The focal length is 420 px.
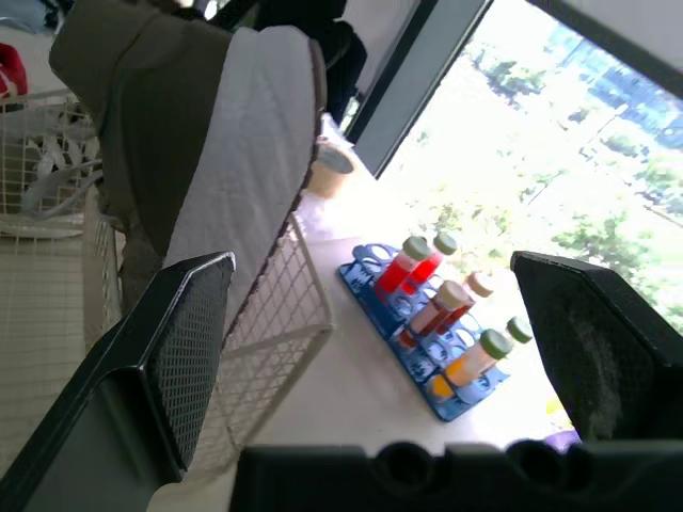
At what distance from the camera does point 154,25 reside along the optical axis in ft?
0.511

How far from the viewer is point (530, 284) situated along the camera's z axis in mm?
94

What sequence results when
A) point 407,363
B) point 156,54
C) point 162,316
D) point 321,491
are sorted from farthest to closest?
point 407,363, point 156,54, point 162,316, point 321,491

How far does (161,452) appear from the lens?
0.220 feet

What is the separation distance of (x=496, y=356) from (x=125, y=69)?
0.410 m

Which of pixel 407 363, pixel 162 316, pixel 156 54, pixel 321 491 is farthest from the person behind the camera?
pixel 407 363

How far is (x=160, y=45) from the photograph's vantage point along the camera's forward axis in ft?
0.502

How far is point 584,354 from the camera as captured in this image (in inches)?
2.89

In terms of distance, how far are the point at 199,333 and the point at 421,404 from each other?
44.4 cm

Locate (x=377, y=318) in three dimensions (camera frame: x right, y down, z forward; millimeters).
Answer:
(45, 76, 533)

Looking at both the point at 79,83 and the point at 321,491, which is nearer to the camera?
the point at 321,491

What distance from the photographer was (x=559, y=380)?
0.270ft

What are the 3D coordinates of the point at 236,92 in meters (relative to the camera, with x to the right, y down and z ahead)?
(-0.037, -0.059, 0.146)

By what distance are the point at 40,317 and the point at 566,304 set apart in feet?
1.322

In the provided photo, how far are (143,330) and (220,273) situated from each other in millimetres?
31

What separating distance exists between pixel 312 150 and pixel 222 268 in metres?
0.069

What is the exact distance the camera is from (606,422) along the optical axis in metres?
0.068

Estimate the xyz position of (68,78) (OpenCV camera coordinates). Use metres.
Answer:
(-0.107, -0.071, 0.161)

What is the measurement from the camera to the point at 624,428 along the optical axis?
2.51 inches

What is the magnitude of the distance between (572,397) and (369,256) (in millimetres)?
518

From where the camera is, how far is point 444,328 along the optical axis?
0.498 metres

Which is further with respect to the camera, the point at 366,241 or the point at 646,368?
the point at 366,241

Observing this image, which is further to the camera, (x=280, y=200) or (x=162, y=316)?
(x=280, y=200)
